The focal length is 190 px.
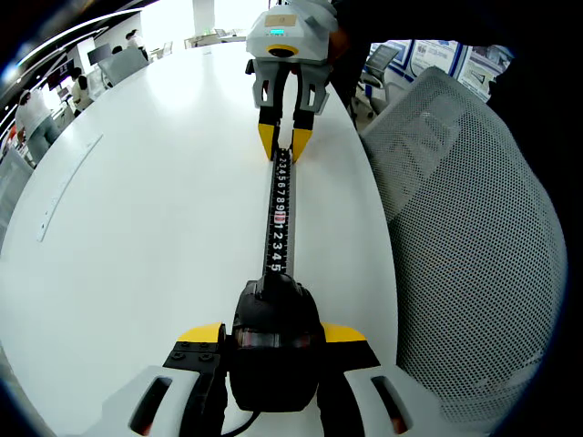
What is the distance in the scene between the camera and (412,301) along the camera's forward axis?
0.572 feet

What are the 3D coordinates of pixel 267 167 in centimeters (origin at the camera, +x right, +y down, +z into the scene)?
(-1.9, -7.9, 23.1)

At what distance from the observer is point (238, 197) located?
0.680ft

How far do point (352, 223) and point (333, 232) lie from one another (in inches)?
1.05

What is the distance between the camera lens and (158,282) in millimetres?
158

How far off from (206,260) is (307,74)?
225 millimetres

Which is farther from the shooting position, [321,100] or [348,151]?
[348,151]

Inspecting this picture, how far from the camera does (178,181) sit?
21.4 centimetres

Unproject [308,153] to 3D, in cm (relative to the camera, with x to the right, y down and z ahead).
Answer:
(3.5, -10.5, 24.7)

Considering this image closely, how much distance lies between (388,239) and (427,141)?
0.155 meters

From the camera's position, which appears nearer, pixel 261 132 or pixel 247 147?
pixel 261 132

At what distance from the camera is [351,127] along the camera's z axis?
0.959ft

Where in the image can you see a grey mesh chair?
(465, 228)

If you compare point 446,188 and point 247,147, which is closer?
point 446,188

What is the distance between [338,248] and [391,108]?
27.4 cm

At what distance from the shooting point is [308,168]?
0.233 metres

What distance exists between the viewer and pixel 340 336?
8.5 centimetres

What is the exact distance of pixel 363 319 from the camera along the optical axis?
15.6 cm
